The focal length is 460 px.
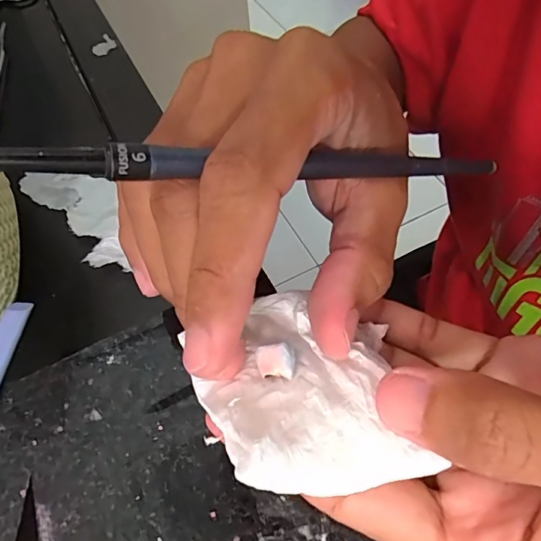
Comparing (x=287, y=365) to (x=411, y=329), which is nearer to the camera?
(x=287, y=365)

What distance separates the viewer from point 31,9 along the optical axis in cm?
34.5

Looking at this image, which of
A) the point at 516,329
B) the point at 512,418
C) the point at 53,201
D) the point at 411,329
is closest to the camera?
the point at 512,418

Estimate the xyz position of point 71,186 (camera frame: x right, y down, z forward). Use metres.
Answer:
(-0.101, -0.043, 0.229)

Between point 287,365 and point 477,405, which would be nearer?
point 477,405

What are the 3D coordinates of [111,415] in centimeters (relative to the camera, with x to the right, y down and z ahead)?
(-5.2, 4.7, 15.2)

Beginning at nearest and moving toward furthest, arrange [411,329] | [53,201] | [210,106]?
1. [210,106]
2. [411,329]
3. [53,201]

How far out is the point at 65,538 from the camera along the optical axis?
0.135 meters

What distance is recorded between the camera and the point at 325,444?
4.44 inches

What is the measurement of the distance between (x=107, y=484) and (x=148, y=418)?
0.021 metres

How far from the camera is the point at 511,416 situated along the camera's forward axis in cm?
9.5

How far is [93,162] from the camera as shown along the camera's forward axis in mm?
103

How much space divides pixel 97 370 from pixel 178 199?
0.078 metres

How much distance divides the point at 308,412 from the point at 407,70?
0.936ft

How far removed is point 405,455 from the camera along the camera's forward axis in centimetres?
11.4

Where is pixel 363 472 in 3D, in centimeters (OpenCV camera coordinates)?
(2.2, 4.7, 11.2)

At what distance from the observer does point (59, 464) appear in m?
0.145

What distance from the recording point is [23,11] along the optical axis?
34.5 centimetres

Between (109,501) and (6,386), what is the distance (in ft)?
0.183

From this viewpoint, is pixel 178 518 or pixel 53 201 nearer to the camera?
pixel 178 518

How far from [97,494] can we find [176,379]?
0.131 ft

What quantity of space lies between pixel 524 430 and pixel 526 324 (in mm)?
223

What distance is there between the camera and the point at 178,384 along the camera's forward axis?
0.157 meters
